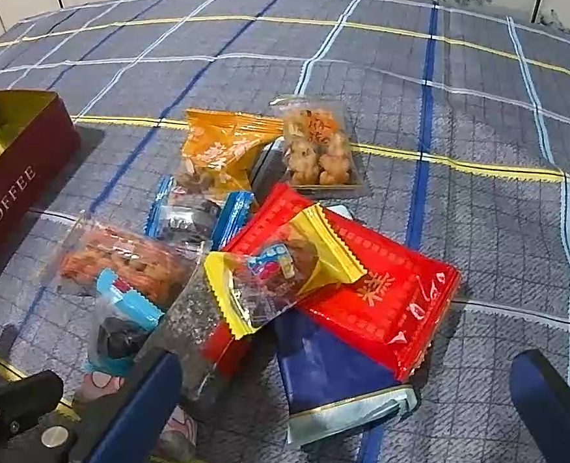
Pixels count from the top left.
Looking at this photo, what's the depth of pixel (115, 97), in cm? A rough figure will do. Don't use digits. Thirty-five centimetres.
What depth does the camera see pixel (427, 377) at, in cm? A rough figure will do. Don't use digits. Seventeen centimetres.
What distance is pixel (550, 166) from the camera at, in cm? A rough figure will do. Don't use digits. Twenty-two centimetres.
For this image, determine the depth of pixel (314, 239). I need it in cm. A rough figure will do. Don't use digits. Seventeen centimetres.
Say which is nearer to the lens: pixel (202, 241) or pixel (536, 106). Pixel (202, 241).
